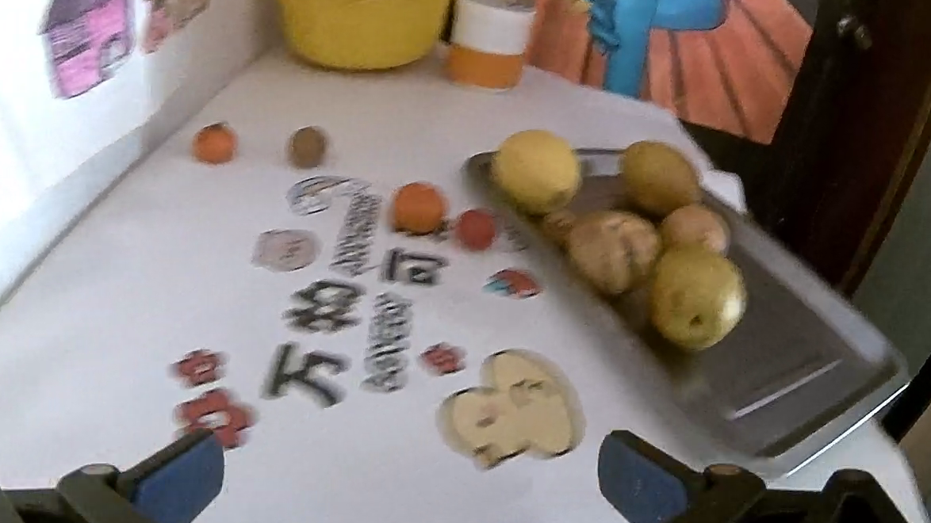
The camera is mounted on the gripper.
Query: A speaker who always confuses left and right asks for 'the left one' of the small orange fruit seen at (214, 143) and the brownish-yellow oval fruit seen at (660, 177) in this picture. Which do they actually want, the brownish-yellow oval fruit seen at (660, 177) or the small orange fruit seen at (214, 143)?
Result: the brownish-yellow oval fruit
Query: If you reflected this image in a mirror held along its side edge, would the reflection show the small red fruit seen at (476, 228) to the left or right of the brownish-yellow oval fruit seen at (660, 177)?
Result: right
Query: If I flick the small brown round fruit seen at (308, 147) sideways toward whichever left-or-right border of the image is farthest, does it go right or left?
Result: right
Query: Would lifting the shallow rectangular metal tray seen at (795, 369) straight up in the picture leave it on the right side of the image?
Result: yes
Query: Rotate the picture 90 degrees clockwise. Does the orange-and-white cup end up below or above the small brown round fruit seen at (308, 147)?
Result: below
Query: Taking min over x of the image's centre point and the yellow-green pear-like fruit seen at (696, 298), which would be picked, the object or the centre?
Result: the centre
